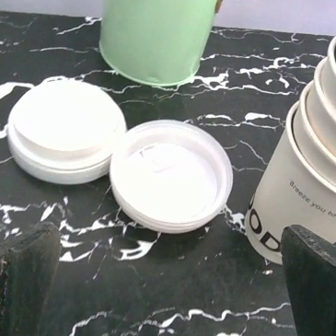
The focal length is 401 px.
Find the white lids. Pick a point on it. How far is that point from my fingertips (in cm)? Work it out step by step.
Where the fingertips would meet: at (167, 232), depth ≈ 14.9 cm
White lids: at (66, 129), depth ≈ 29.8 cm
Ahead = object depth - fingertip depth = 29.8 - 14.9 = 14.9 cm
Right of the fingertips ≈ -8.3 cm
Down from the fingertips ≈ -6.0 cm
Total distance = sqrt(ahead^2 + right^2 + down^2) = sqrt(14.9^2 + (-8.3)^2 + (-6.0)^2) = 18.1 cm
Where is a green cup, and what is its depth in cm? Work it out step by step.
Pixel: (161, 25)
Edges: (102, 14), (212, 25)
Apparent span = sqrt((212 - 102)^2 + (25 - 14)^2) = 111 px
Real span ≈ 10.2 cm
Distance from the camera = focal length * real span / apparent span = 401 * 10.2 / 111 = 36.8 cm
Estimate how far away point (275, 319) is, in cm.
28.4
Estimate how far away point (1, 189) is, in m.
0.287
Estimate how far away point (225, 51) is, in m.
0.457
